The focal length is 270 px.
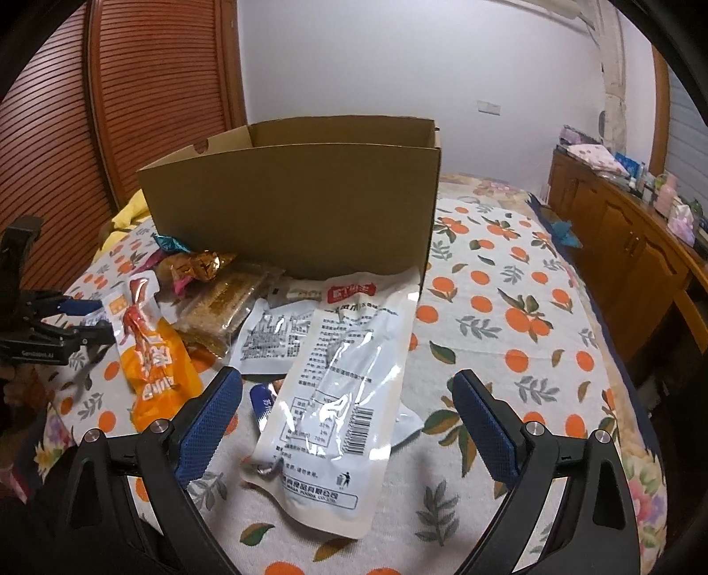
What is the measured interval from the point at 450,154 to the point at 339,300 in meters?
2.087

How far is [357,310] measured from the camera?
0.180 meters

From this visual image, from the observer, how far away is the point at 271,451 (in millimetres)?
111

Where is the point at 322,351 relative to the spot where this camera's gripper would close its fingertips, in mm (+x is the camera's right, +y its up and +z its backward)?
(-16, 1, -37)

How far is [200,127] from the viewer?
0.914 metres

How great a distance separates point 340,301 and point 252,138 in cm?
36.6

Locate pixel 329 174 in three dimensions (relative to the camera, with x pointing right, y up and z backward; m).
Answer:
(-0.011, 0.080, -0.172)

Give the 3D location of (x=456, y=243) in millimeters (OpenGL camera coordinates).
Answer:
(124, 56, -289)

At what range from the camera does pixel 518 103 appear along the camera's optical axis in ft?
4.381

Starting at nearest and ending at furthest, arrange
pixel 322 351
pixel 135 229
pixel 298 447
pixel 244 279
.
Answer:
pixel 298 447
pixel 322 351
pixel 244 279
pixel 135 229

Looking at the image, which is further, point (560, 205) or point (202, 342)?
point (560, 205)

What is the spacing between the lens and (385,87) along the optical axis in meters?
1.563

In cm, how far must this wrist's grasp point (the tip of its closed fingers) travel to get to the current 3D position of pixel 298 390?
3.4

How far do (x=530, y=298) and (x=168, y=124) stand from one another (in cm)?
121.6

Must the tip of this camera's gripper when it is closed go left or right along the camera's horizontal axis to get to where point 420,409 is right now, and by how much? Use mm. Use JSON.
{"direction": "right", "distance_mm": 44}

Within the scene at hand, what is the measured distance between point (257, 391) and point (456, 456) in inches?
4.81

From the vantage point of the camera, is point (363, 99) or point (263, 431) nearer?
point (263, 431)

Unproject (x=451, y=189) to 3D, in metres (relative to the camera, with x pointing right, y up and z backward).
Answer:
(0.496, 0.495, -1.164)

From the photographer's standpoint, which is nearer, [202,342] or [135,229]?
[202,342]

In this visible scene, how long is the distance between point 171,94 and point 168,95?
18 mm

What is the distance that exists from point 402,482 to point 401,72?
2.184m

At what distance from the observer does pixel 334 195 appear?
18.2 cm

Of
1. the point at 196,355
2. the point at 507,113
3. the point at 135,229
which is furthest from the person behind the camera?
the point at 507,113

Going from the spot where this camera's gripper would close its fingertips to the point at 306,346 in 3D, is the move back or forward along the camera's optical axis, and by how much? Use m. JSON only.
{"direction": "forward", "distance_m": 0.041}

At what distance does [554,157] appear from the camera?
1445mm

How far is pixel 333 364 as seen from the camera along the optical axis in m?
0.139

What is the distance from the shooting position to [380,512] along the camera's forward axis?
10.7 cm
